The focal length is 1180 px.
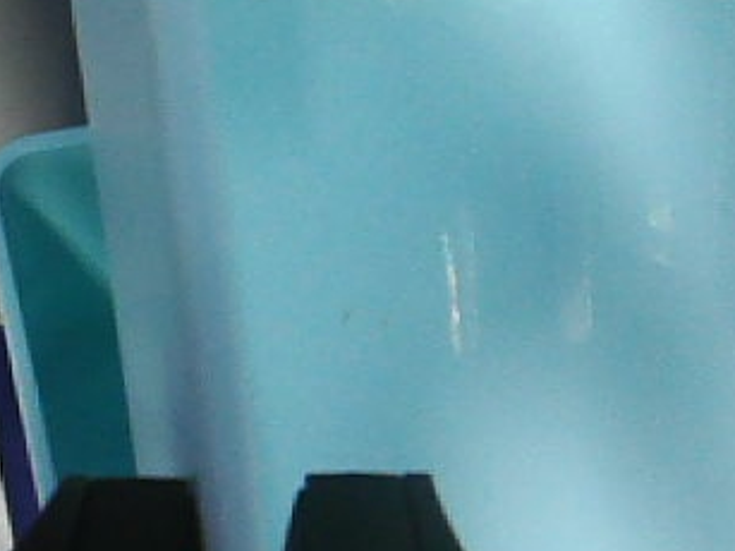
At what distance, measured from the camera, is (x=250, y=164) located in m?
0.209

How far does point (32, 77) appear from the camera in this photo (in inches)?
16.06

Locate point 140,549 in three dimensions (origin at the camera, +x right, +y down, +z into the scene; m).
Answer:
(-0.018, 0.022, 0.095)

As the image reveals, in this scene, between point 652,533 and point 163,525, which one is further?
point 652,533

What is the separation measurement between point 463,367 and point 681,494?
1.70 inches

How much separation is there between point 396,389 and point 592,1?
8.1cm

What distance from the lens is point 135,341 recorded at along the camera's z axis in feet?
0.559

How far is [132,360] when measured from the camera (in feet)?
0.584

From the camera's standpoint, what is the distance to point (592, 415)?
0.215 metres

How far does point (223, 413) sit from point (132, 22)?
4.6 cm

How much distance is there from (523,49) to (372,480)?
13.3 cm

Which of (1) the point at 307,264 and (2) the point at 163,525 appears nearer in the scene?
(2) the point at 163,525

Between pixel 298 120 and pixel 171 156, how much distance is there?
106mm

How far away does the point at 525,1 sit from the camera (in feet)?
0.732

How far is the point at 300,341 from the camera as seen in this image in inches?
8.09

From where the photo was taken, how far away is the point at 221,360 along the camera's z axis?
10.3 cm

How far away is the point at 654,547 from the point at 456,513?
0.116ft

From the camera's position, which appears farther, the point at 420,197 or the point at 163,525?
the point at 420,197

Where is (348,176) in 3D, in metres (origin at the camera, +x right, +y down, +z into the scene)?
(-0.003, -0.018, 0.213)

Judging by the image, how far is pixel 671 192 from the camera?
0.222 m

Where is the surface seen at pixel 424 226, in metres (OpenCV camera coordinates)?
(0.010, -0.009, 0.214)
